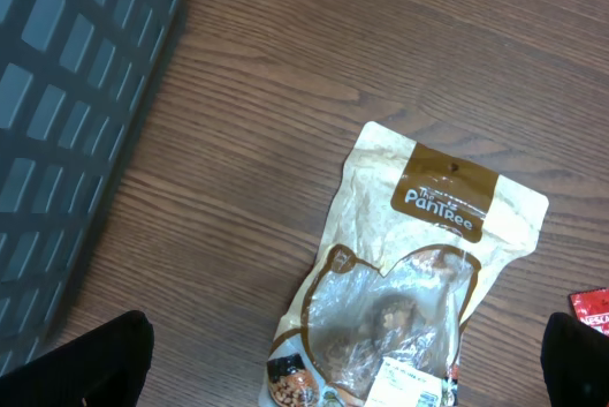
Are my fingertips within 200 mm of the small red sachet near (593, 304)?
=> No.
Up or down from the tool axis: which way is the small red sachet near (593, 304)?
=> Down.
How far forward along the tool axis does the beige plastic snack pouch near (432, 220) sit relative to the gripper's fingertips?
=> 164 mm.
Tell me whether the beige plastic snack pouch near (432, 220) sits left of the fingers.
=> No.
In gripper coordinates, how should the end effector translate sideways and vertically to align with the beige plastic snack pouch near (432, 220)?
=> Right: 64 mm, down: 59 mm.
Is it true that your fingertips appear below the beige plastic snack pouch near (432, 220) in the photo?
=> Yes.
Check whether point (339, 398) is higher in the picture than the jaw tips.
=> No.
